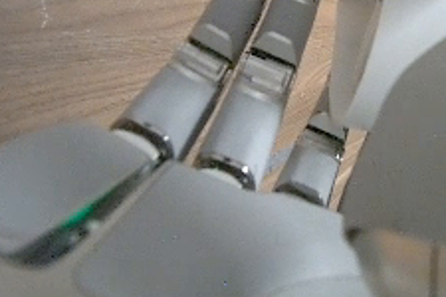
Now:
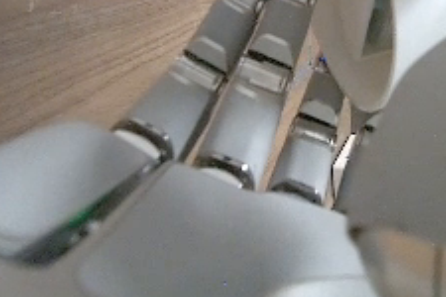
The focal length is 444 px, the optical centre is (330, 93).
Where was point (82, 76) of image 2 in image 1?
[80, 97]
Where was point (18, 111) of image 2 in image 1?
[6, 120]
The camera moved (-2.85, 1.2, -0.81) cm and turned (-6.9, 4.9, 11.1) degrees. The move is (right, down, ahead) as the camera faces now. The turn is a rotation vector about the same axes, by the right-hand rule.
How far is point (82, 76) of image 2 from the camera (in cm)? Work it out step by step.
Same point in image 1: (80, 97)
Lens distortion: small
With the camera's turn undone = (80, 97) rotated by (6.9, -4.9, -11.1) degrees = (28, 97)
Shift in x = 28 - 82 = -54 px
Pixels from centre = 28 - 330 = -302 px
Depth = (focal length · move right - pixels from centre · move ahead) / shift = (444 · (-2.85) - (-302) · (-0.81)) / (-54) = (-1265.4 - 244.62) / (-54) = -1510.02 / (-54) = 28.0 cm
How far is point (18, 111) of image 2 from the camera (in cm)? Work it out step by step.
Same point in image 1: (6, 120)
Lens distortion: small
With the camera's turn undone = (6, 120) rotated by (6.9, -4.9, -11.1) degrees = (-46, 136)
Shift in x = -46 - 18 = -64 px
Pixels from centre = -46 - 330 = -376 px
Depth = (focal length · move right - pixels from centre · move ahead) / shift = (444 · (-2.85) - (-376) · (-0.81)) / (-64) = (-1265.4 - 304.56) / (-64) = -1569.96 / (-64) = 24.5 cm
